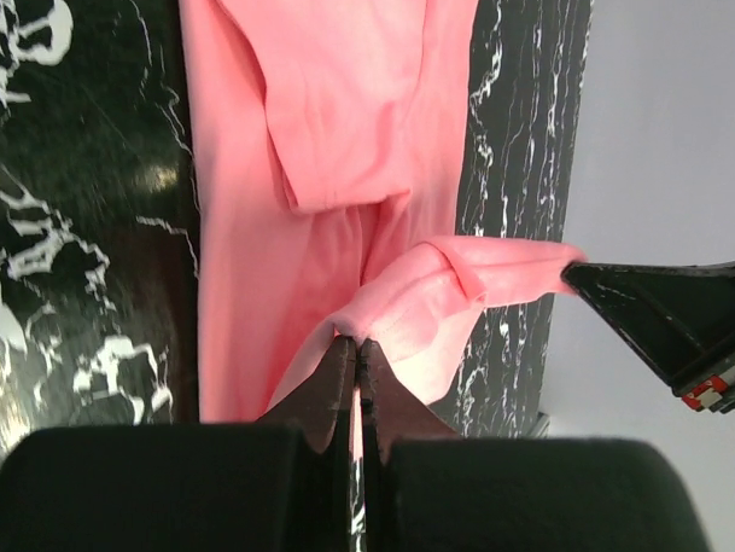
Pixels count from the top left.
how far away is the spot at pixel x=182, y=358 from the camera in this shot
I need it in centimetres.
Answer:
~19.9 centimetres
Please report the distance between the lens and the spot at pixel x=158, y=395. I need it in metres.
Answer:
~0.193 metres
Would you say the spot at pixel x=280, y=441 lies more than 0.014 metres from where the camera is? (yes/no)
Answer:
yes
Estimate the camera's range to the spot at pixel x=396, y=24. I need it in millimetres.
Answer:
~245 millimetres
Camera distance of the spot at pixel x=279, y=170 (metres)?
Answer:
~0.208 metres
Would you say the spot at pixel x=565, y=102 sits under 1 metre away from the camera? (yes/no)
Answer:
yes
